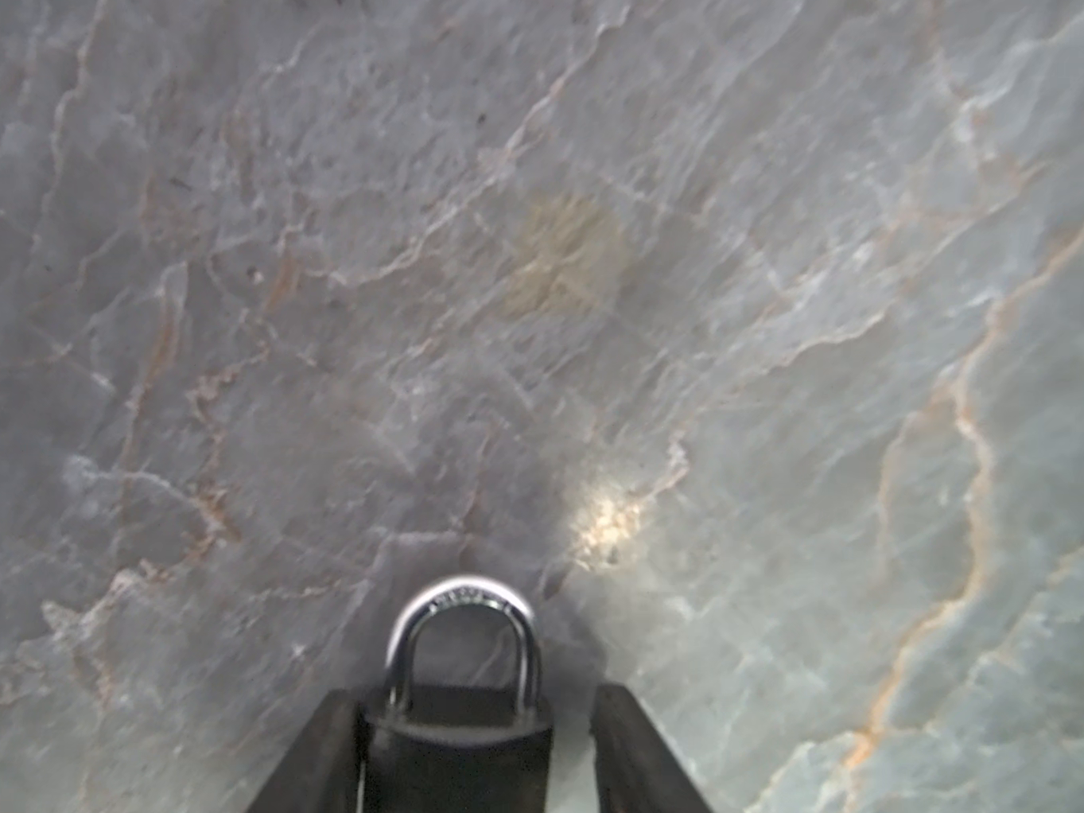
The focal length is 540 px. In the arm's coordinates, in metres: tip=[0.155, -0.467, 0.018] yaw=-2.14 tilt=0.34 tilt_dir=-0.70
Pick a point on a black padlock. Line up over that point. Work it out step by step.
Black padlock: at (456, 792)
Spot straight below the gripper: (464, 729)
Gap right in the image ≈ -0.001 m
Gap up in the image ≈ -0.006 m
Image right, in the arm's axes = (cos(yaw), sin(yaw)) = (cos(-2.14), sin(-2.14)) = (-0.539, -0.842)
Image up, in the arm's axes = (-sin(yaw), cos(yaw)) = (0.842, -0.539)
Move = gap right * image right + gap up * image up = -0.001 * (-0.539, -0.842) + (-0.006) * (0.842, -0.539) = (-0.005, 0.004) m
Goal = tip + move = (0.155, -0.467) + (-0.005, 0.004) = (0.150, -0.463) m
Distance to move = sqrt((-0.005)^2 + 0.004^2) = 0.006 m
Already lined up (within 0.02 m)? 0.006 < 0.02, so yes
